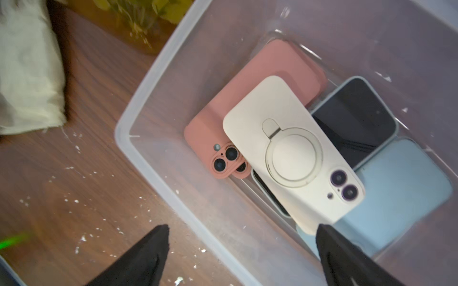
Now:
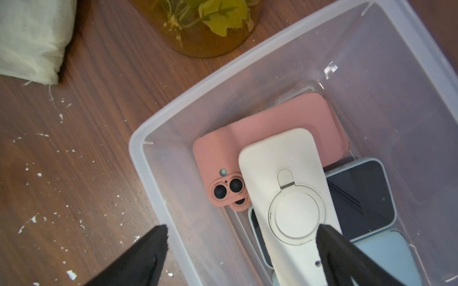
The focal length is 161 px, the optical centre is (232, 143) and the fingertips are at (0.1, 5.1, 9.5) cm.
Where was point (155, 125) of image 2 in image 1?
[134, 115]
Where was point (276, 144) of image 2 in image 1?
[252, 100]
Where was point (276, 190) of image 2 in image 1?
[266, 142]
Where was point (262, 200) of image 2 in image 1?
[256, 156]
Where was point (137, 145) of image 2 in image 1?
[124, 140]
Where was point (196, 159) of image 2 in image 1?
[189, 142]
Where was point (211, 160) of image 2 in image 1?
[203, 140]
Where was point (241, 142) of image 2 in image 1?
[222, 113]
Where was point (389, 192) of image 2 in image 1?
[382, 103]
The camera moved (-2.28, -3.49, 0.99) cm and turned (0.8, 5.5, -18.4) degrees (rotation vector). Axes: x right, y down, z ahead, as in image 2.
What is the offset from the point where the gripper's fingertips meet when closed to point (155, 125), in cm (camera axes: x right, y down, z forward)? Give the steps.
Same point in image 1: (134, 115)
Lens distortion: small
With the camera's turn undone = (134, 115) rotated by (-0.8, -5.5, 18.4) degrees = (127, 82)
Parallax in y = 82 - 125 = -43 px
Pixels from centre = 82 - 143 = -61 px
Depth = (focal length × move down - pixels from centre × move ahead) / parallax = (161 × (-3.49) - (-61) × 0.99) / (-43) = (-561.89 - (-60.39)) / (-43) = -501.5 / (-43) = 11.7 cm
Right of the camera = (x - centre x) × depth / focal length = (155 - 232) × 11.7 / 161 = -5.6 cm
Down from the camera = (y - centre y) × depth / focal length = (125 - 143) × 11.7 / 161 = -1.3 cm
Offset = (right, down, depth) - fingertips = (-5.6, -1.3, 11.7) - (0.1, 5.1, 9.5) = (-5.7, -6.4, 2.2) cm
Between the fingers? no
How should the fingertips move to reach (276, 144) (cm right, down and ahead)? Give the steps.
Same point in image 1: (252, 100)
Lens distortion: small, but non-square pixels can throw off triangulation
Estimated depth ≈ 15.7 cm
Right of the camera = (x - centre x) × depth / focal length = (276 - 232) × 15.7 / 161 = 4.3 cm
Down from the camera = (y - centre y) × depth / focal length = (144 - 143) × 15.7 / 161 = 0.1 cm
Offset = (right, down, depth) - fingertips = (4.3, 0.1, 15.7) - (0.1, 5.1, 9.5) = (4.2, -5.0, 6.2) cm
Between the fingers? no
